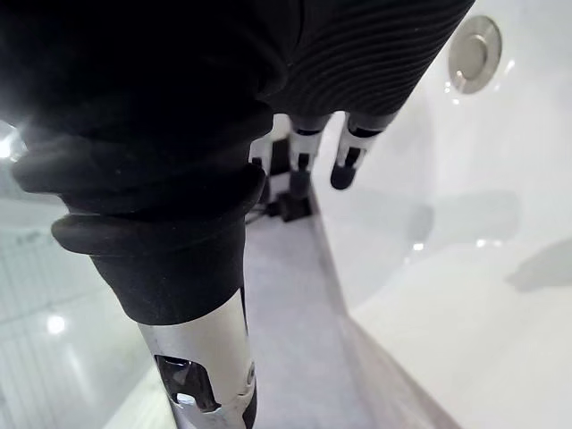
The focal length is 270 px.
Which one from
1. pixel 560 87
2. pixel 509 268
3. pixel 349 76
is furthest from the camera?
pixel 509 268

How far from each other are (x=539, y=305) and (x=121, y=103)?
0.896 feet

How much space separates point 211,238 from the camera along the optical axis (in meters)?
0.063

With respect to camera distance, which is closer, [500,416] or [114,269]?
[114,269]

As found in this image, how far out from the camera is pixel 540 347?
7.01 inches

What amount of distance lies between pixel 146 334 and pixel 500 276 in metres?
0.290

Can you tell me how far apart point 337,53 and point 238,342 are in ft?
0.308

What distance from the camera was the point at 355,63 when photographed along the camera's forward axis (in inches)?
3.43

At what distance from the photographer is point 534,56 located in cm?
20.2

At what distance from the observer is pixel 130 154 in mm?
47

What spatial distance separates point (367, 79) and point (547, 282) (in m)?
0.213

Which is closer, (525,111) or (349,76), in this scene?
(349,76)

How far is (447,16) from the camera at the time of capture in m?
0.068

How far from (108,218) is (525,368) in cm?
26.0

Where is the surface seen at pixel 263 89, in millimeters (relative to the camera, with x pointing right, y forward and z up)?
(-4, 68, 34)

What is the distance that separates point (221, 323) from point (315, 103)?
90 millimetres

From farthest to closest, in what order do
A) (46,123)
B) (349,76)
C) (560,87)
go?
(560,87), (349,76), (46,123)

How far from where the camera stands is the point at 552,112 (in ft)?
0.695

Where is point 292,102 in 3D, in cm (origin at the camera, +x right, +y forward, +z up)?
(0.6, 10.8, 4.8)

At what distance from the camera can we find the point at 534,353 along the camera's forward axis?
0.180 metres

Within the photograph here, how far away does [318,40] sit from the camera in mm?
78

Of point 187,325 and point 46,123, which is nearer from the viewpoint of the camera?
point 46,123

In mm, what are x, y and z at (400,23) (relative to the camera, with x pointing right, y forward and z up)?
(32, 71, 53)
